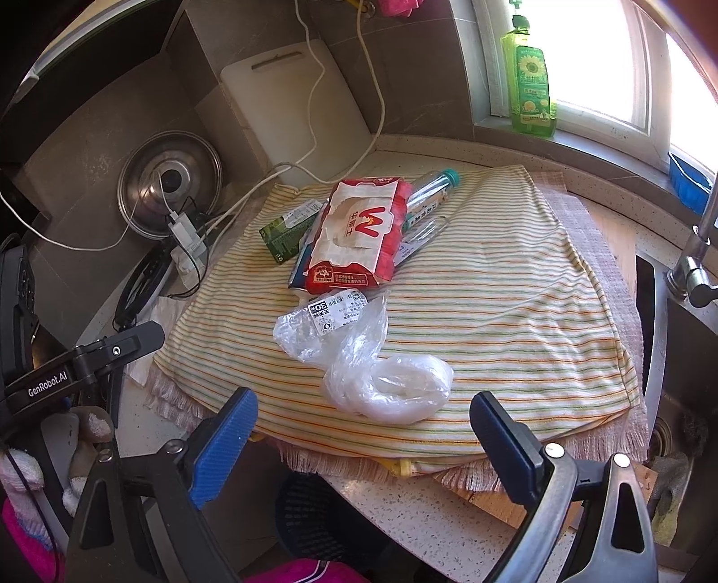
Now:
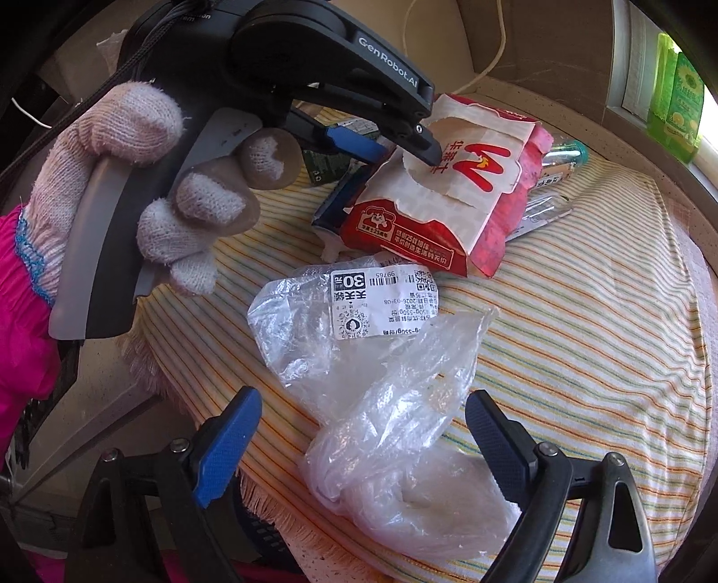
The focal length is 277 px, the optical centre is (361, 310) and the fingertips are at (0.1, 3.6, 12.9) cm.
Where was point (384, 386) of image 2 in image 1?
[348, 338]
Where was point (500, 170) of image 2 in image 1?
[381, 221]
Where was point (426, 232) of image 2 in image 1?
[349, 270]
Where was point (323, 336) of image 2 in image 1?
[314, 336]
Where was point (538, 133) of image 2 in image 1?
[400, 187]
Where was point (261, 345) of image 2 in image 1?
[284, 346]
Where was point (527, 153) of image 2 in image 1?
[395, 204]
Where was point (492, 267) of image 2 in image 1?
[389, 275]
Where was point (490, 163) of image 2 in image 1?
[374, 220]
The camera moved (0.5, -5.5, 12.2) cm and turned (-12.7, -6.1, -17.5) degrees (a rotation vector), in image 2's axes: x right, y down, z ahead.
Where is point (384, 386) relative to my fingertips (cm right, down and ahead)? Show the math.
Same point in image 1: (348, 338)
Lens distortion: small
Corrected for the turn = (348, 338) rotated by (12.7, 6.1, 17.5) degrees = (379, 277)
Disparity in y = 277 - 386 = -109 px
Pixels from centre = 277 - 310 = -33 px
Depth = (focal length * move down - pixels from centre * move ahead) / disparity = (277 * (-5.5) - (-33) * 12.2) / (-109) = (-1523.5 - (-402.6)) / (-109) = -1120.9 / (-109) = 10.3 cm
Right of the camera = (x - centre x) * depth / focal length = (384 - 361) * 10.3 / 277 = 0.9 cm
Down from the camera = (y - centre y) * depth / focal length = (386 - 310) * 10.3 / 277 = 2.8 cm
Offset = (right, down, depth) - fingertips = (0.9, 2.8, 10.3) - (0.1, 3.6, 12.9) = (0.8, -0.8, -2.6) cm
Between the fingers? maybe
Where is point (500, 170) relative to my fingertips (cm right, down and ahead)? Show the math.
Same point in image 1: (381, 221)
Lens distortion: too large to triangulate
Depth by eye ≈ 14.0 cm
Right of the camera ≈ 8.6 cm
Down from the camera ≈ -8.7 cm
Offset = (right, down, depth) - fingertips = (8.6, -8.7, 14.0) - (0.1, 3.6, 12.9) = (8.5, -12.3, 1.1) cm
Between the fingers? no
